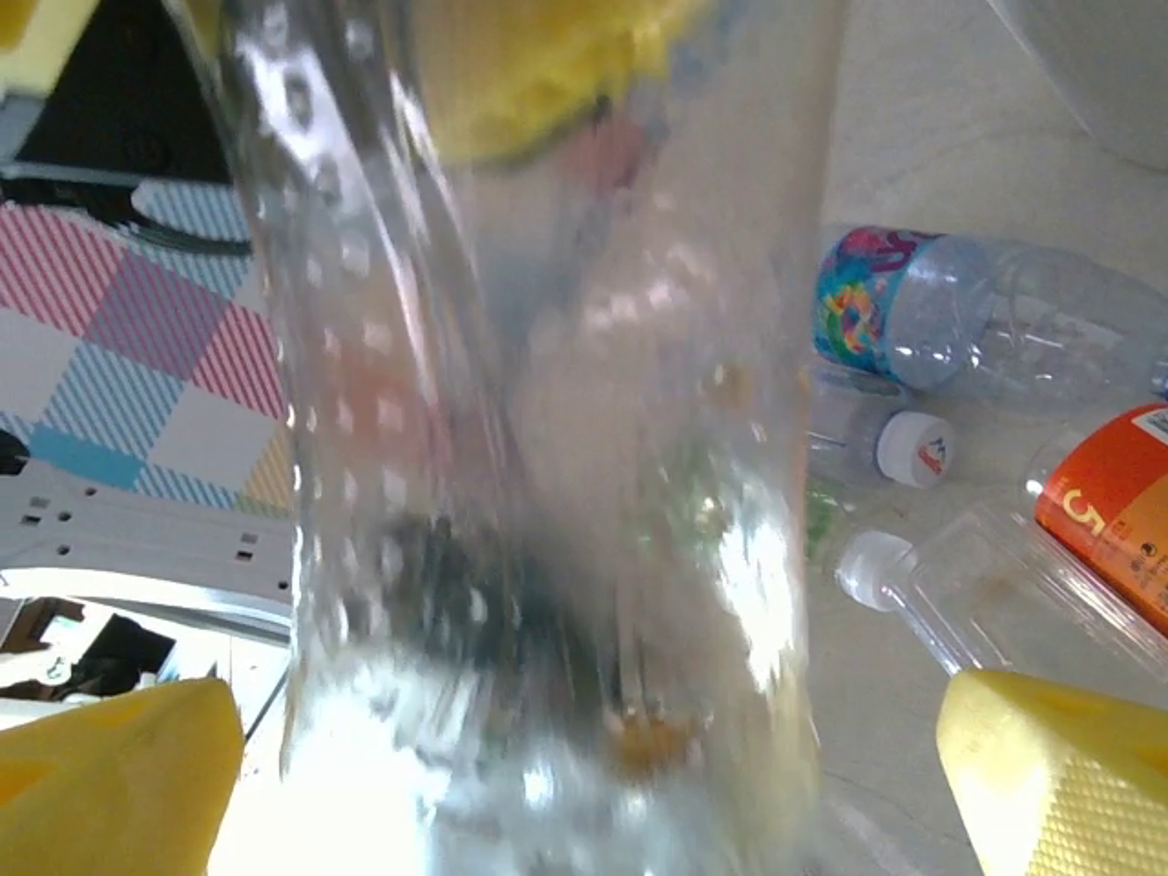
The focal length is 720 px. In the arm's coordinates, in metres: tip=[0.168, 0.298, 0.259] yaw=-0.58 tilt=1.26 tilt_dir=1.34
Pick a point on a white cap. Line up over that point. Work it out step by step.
White cap: pixel (913, 444)
Going straight down, the gripper lands at: (1157, 871)
Error right in the picture ~ -0.013 m
Error up in the picture ~ 0.157 m
Picture right, in the arm's axes = (cos(yaw), sin(yaw)) = (cos(-0.58), sin(-0.58)) = (0.836, -0.548)
Picture up, in the arm's axes = (-sin(yaw), cos(yaw)) = (0.548, 0.836)
Move = error right * picture right + error up * picture up = -0.013 * (0.836, -0.548) + 0.157 * (0.548, 0.836) = (0.075, 0.138) m
Goal = tip + move = (0.168, 0.298) + (0.075, 0.138) = (0.243, 0.436) m
Distance to move = sqrt(0.075**2 + 0.138**2) = 0.157 m
Lined up to begin with (within 0.02 m)? 0.157 >= 0.02, so no
